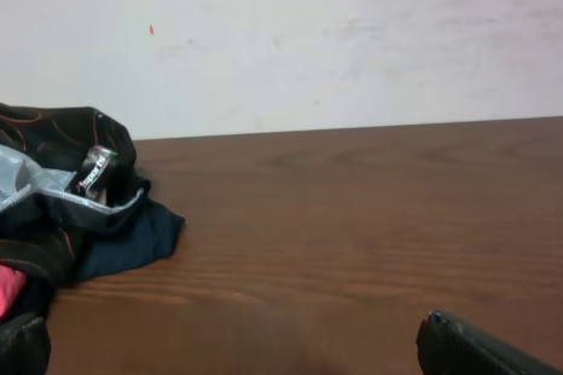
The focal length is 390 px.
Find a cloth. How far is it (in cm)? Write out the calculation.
Position in the image: (120, 253)
Edge pixels: (93, 277), (176, 215)
Size in pixels = sqrt((176 - 93)^2 + (277 - 215)^2) = 104 px
Actual size: about 9.9 cm
Depth = focal length * actual size / size in pixels = 390 * 9.9 / 104 = 37.1 cm
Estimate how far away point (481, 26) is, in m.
0.512
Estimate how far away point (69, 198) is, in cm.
31.3
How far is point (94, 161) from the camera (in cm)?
34.0
